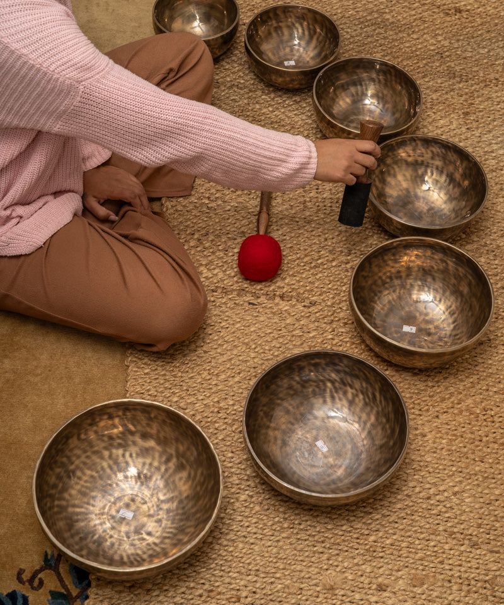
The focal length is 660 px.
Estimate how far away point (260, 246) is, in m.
1.360
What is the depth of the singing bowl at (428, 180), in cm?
153.9
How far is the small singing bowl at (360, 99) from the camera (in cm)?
174.0
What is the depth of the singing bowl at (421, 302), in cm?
134.9
